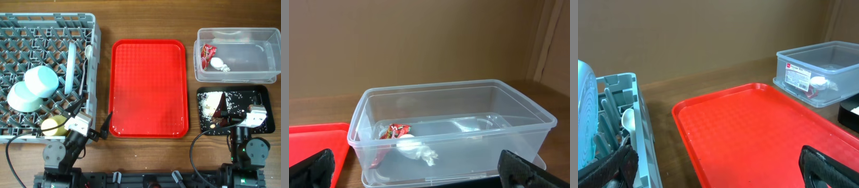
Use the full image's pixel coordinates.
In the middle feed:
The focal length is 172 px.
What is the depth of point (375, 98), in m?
0.38
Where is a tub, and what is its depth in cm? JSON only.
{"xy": [459, 95], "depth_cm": 40.4}
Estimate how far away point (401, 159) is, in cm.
25.1
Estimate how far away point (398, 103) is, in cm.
39.5
